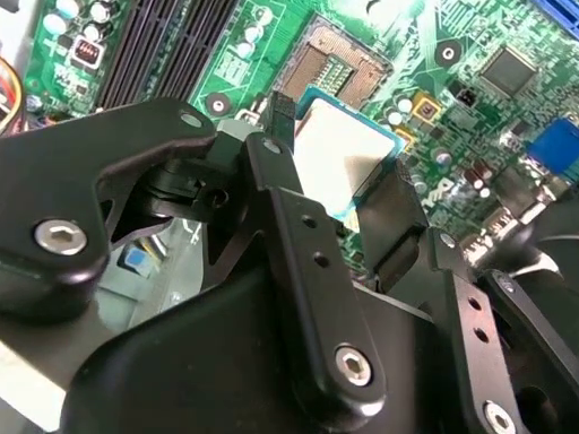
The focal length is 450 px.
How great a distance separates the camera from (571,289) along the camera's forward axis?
16.0 centimetres

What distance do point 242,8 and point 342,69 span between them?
0.159 ft

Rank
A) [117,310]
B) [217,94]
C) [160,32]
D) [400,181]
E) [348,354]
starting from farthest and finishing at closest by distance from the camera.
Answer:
1. [117,310]
2. [217,94]
3. [160,32]
4. [400,181]
5. [348,354]

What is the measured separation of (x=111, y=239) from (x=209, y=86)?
0.125 metres

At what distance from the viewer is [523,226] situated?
7.49 inches

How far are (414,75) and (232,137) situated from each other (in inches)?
4.53

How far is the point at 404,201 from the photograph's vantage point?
142 mm

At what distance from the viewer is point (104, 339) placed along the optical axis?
68 mm

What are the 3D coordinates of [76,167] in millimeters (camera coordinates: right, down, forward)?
(-37, -8, 78)

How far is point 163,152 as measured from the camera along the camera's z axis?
96 millimetres

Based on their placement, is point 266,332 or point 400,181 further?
point 400,181

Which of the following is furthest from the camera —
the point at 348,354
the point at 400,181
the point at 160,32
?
the point at 160,32

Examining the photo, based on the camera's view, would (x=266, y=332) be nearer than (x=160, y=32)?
Yes

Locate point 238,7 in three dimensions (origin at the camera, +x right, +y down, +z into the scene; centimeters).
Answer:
(-2.1, -8.7, 18.7)

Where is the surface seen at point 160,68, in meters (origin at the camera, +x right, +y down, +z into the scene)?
(-0.057, -0.066, 0.201)

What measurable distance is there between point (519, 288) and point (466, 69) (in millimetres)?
114

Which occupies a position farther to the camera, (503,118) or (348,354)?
(503,118)

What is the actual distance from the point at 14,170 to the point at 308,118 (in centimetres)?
9.2

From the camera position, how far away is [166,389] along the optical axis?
0.190ft

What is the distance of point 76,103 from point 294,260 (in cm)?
17.6

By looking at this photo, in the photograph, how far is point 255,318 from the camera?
0.074m

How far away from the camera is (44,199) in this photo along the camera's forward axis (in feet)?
0.227

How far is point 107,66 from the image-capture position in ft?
0.648
